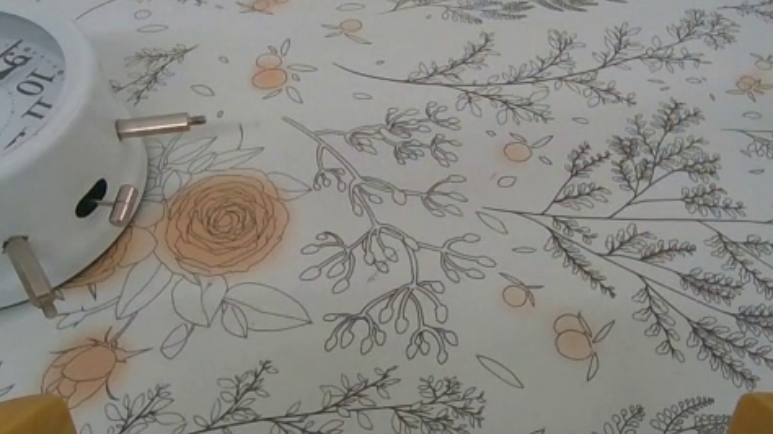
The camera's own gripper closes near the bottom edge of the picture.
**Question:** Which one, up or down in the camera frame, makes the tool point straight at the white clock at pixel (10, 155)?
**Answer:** Up.

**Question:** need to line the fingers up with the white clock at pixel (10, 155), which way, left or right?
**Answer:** Left.

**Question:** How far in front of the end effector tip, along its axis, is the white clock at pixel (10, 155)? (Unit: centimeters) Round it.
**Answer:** 7 cm.

